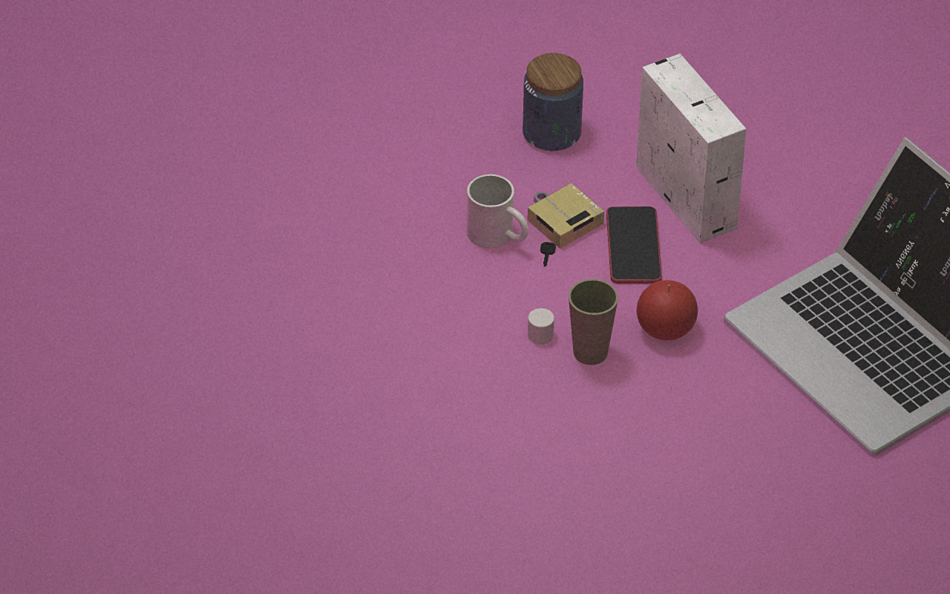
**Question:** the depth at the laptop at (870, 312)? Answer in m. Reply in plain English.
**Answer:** Roughly 4.52 m.

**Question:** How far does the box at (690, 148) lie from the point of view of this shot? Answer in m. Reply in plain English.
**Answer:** 4.54 m.

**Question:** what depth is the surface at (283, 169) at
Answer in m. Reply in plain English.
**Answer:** 4.72 m or so.

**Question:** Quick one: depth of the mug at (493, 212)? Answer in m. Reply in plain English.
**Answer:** Roughly 4.57 m from the viewpoint.

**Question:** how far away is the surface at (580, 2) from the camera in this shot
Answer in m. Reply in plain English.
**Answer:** I'd say 4.98 m.

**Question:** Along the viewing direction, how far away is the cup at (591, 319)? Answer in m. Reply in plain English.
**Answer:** I'd estimate 4.39 m.

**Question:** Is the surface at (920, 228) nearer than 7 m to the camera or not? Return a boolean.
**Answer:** true

